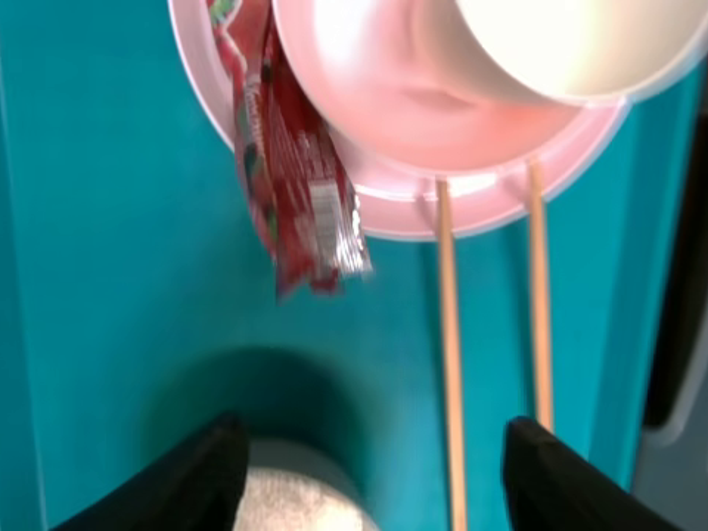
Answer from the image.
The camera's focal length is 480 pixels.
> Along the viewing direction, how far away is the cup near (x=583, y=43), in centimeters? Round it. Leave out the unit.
12
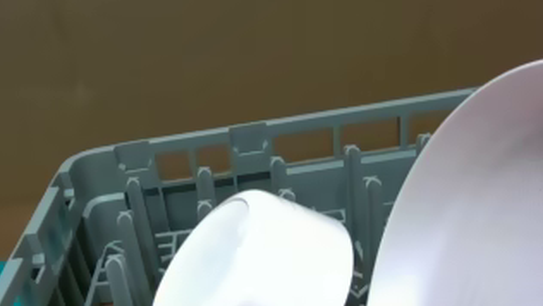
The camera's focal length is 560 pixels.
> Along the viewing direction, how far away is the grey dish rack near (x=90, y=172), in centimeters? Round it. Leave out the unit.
44
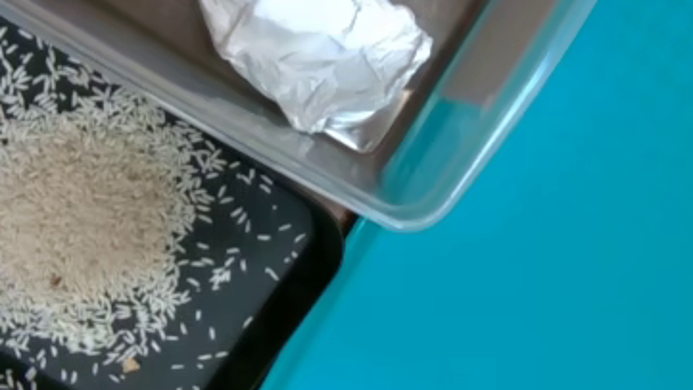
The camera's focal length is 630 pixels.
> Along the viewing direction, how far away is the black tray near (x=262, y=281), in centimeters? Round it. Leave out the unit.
32
